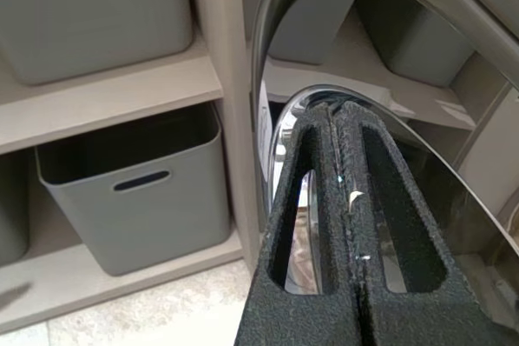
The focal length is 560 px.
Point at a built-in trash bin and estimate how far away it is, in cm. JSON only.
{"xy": [132, 175], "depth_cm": 79.5}
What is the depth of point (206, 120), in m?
0.89
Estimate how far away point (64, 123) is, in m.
0.69
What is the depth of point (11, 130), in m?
0.68
